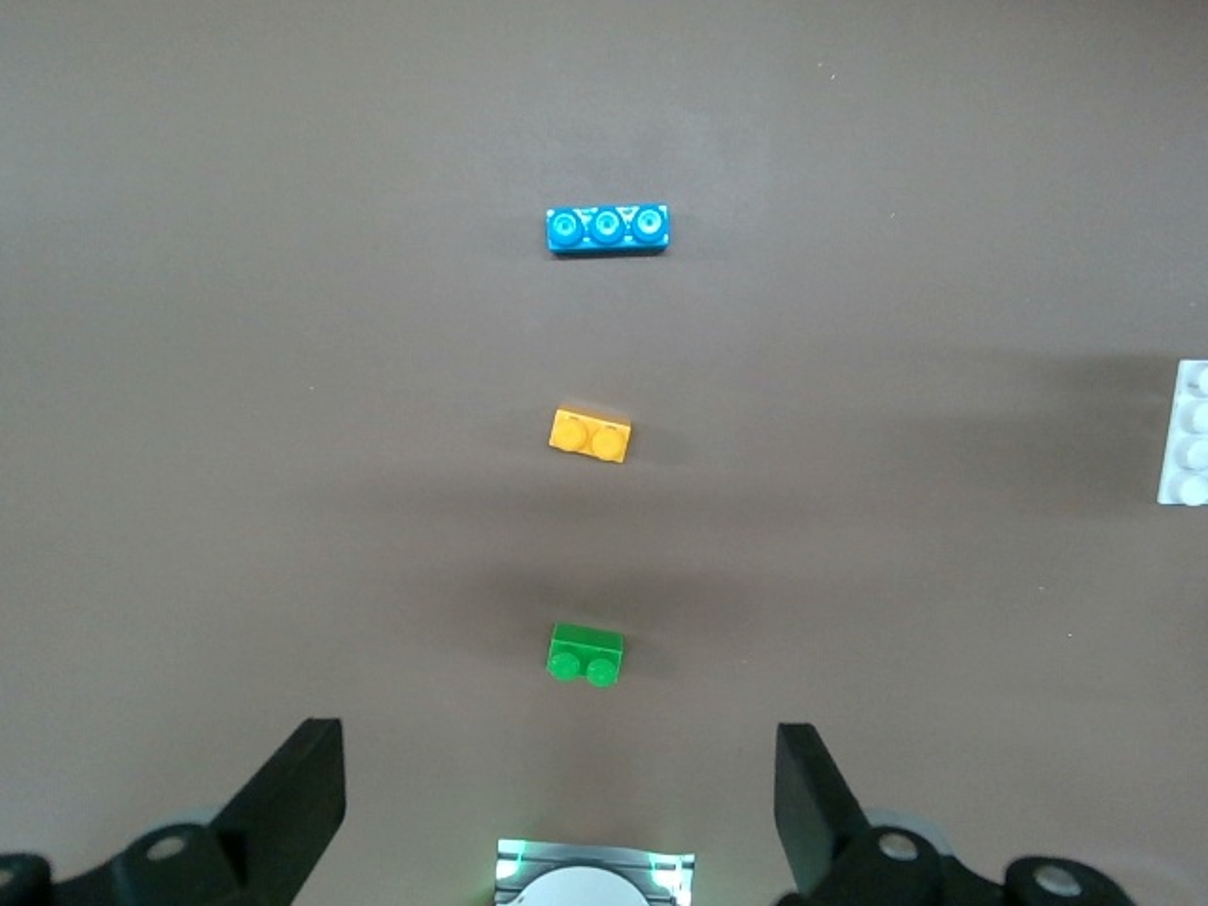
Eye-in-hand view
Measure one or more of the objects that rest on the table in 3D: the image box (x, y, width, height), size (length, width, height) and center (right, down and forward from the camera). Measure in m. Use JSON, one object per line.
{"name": "blue toy brick", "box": [545, 202, 127, 53], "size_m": [0.091, 0.034, 0.046], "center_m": [0.004, -0.175, 0.578]}
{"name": "green toy brick", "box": [547, 623, 78, 64], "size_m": [0.062, 0.033, 0.052], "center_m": [-0.016, 0.176, 0.648]}

